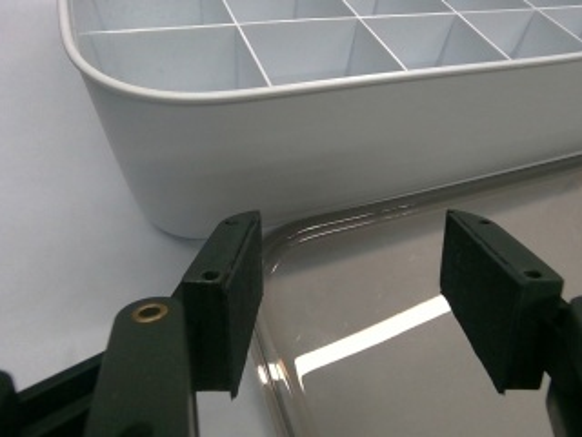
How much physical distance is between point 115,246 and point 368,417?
0.118m

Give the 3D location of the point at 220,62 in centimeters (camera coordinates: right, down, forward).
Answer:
(-3.2, -7.2, 18.3)

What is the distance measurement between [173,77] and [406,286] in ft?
0.458

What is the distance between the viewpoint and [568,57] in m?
0.148

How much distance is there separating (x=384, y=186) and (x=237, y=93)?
0.093 m

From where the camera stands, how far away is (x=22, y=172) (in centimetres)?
18.6

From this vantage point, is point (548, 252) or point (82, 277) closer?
point (82, 277)

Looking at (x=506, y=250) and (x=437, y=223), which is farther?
(x=437, y=223)

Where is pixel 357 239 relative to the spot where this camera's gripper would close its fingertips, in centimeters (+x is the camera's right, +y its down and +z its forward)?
(1.4, 0.2, 6.7)

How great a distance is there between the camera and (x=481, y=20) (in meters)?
0.220

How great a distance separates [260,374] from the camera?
139 mm

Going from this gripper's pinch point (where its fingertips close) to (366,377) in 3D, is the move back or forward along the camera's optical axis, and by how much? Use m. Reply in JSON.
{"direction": "forward", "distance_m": 0.029}

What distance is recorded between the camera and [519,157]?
0.207 meters

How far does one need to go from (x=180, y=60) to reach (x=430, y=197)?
0.134 meters

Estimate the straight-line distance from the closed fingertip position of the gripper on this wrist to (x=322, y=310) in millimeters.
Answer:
52

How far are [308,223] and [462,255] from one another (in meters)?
0.096

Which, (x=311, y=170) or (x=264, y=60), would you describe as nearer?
(x=311, y=170)

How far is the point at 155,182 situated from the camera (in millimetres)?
138

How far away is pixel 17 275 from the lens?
0.506 ft

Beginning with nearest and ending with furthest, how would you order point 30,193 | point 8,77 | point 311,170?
1. point 311,170
2. point 30,193
3. point 8,77

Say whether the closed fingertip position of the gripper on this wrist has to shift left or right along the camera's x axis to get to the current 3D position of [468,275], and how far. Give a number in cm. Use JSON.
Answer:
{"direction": "right", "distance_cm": 2.3}

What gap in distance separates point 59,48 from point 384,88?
22.0 centimetres

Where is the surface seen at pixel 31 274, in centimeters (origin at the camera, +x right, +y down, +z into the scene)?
(-9.8, 2.1, 15.5)

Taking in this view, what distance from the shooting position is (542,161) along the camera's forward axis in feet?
0.731

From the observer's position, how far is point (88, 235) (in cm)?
16.8

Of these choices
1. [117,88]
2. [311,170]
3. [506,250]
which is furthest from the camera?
[311,170]

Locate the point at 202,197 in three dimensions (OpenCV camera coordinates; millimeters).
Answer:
(-32, -8, 145)
